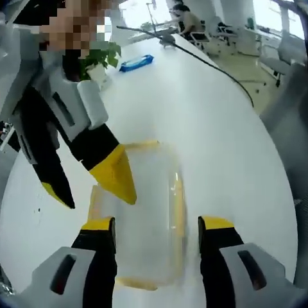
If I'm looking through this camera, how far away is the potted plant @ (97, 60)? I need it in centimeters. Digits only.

46.0

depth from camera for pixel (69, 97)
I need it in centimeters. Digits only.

6.3

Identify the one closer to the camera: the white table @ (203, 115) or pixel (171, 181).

pixel (171, 181)

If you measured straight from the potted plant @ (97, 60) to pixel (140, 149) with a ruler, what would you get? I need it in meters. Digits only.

0.494

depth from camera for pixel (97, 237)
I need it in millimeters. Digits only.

71

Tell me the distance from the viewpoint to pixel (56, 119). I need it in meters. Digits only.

0.069

